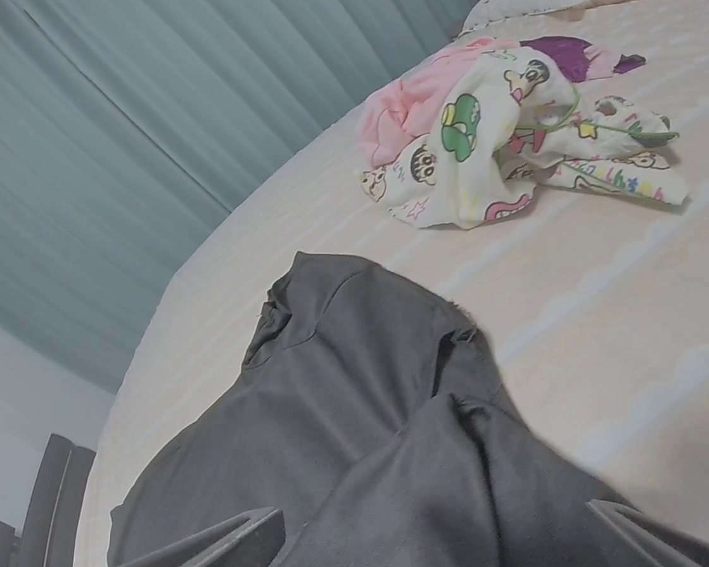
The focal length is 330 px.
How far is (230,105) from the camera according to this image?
1418 mm

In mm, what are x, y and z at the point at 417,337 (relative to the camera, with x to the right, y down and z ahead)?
(41, 36, 213)

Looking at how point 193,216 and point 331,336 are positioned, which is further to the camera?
point 193,216

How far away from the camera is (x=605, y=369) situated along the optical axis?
0.405 ft

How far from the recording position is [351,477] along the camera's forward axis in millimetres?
158

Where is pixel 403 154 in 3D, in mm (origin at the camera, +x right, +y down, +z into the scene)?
(45, -127, 318)

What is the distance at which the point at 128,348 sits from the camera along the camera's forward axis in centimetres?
197.5

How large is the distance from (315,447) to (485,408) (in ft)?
0.40

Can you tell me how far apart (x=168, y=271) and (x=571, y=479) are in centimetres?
201.8

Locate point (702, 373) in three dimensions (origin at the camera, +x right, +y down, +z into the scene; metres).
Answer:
(0.149, 0.032, 0.088)

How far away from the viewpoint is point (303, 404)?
244 millimetres

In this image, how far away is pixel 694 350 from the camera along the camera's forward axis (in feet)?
0.32

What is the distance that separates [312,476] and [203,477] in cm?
16.7

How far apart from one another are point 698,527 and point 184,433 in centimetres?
47.6

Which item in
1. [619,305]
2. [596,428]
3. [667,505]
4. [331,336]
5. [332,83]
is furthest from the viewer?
[332,83]

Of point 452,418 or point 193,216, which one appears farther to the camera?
point 193,216

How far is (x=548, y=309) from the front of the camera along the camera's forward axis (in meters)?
0.17

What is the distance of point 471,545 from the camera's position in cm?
10.3

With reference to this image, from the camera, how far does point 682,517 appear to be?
6.2 cm

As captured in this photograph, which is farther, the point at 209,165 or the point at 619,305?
the point at 209,165

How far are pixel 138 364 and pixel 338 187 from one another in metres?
0.79

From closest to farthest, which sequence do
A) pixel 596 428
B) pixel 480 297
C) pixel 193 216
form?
pixel 596 428 → pixel 480 297 → pixel 193 216

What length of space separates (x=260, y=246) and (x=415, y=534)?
1.973 ft
